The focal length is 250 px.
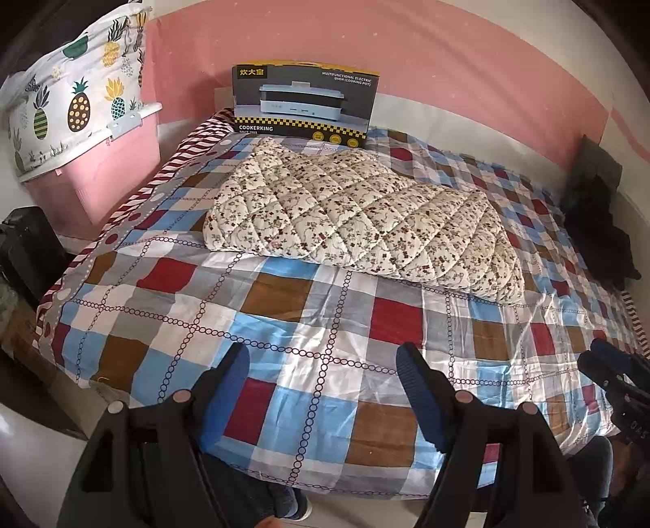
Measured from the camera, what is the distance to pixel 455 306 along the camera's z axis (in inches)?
13.48

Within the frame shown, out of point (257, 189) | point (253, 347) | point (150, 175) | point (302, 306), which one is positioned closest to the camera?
point (253, 347)

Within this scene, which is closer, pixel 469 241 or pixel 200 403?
pixel 200 403

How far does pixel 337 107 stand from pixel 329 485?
2.622ft

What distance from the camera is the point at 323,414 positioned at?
22.3 centimetres

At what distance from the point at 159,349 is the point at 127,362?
48 millimetres

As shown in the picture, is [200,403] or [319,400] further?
[319,400]

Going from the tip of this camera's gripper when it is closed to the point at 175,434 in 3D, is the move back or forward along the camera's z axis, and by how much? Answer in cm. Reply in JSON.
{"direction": "back", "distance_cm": 7.8}

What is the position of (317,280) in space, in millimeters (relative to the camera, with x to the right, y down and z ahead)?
(-5, 1, 341)

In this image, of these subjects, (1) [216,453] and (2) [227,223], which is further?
(2) [227,223]

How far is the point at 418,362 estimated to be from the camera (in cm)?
9.1

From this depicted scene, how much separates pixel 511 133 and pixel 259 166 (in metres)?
0.972

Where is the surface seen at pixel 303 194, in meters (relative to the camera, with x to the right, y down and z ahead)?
(-0.024, -0.117, 0.333)

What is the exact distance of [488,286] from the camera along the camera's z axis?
307mm

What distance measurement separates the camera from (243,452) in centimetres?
19.1

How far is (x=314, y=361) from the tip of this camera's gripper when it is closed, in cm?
14.2

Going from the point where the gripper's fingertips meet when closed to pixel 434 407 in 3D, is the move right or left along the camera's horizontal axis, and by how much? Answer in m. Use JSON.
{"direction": "right", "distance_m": 0.038}

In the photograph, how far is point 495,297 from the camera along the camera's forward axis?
0.322m

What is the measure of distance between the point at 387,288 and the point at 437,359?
0.124 meters

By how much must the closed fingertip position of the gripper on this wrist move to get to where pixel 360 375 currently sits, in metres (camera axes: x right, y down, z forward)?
(0.042, 0.070, 0.125)

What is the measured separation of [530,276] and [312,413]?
1.776ft

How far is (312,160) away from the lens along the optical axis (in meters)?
0.406

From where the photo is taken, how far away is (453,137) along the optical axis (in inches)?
29.35

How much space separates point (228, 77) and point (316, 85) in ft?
1.518

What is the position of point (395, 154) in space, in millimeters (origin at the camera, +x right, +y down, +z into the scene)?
(227, -379, 674)

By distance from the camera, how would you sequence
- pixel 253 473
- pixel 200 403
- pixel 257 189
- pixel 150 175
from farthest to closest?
pixel 150 175 > pixel 257 189 > pixel 253 473 > pixel 200 403

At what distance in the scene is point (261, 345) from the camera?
26.2 centimetres
